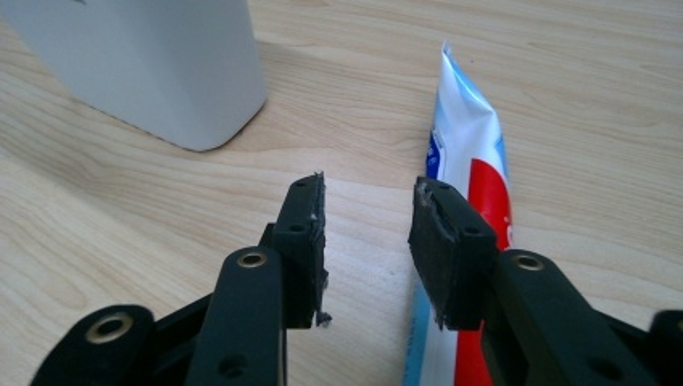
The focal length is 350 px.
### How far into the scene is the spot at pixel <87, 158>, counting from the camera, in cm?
About 21.5 cm

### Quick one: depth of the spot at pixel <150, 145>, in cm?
About 21.8 cm

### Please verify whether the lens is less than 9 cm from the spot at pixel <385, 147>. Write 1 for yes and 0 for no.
0

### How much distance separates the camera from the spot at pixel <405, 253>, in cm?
About 16.9 cm

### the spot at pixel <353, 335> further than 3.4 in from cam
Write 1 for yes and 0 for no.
1

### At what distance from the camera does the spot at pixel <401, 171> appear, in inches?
About 7.8 in

